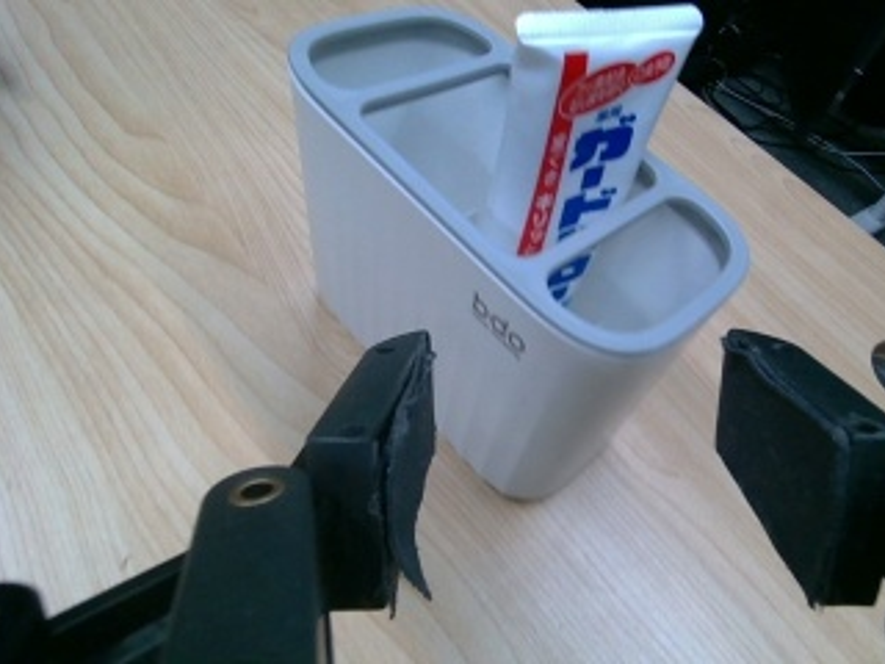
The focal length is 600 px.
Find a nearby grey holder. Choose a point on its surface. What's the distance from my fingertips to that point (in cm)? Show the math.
Where the fingertips would meet: pixel (574, 378), depth ≈ 11.2 cm
Nearby grey holder: pixel (496, 344), depth ≈ 16.9 cm
Ahead = object depth − fingertip depth = 16.9 − 11.2 = 5.7 cm
Right of the fingertips ≈ -1.7 cm
Down from the fingertips ≈ -0.5 cm
Straight-line distance = √(ahead² + right² + down²) = √(5.7² + (-1.7)² + (-0.5)²) = 6.0 cm
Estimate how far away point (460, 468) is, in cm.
23.8
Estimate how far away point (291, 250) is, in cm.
28.1
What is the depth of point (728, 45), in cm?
179.6
